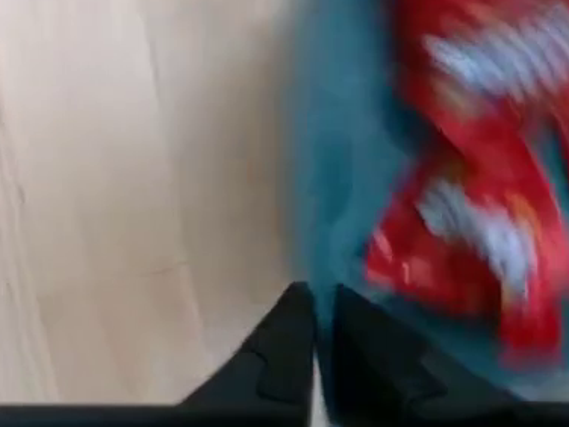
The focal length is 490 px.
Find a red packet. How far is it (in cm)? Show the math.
Location: (477, 252)
Edge pixels: (454, 313), (538, 166)
Size in pixels = √((538 − 454)² + (313 − 166)²) = 169 px
Physical size ≈ 5.1 cm
Depth = focal length × physical size / size in pixels = 490 × 5.1 / 169 = 14.8 cm
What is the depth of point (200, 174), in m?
0.159
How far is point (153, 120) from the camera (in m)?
0.155
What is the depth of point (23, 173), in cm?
14.5
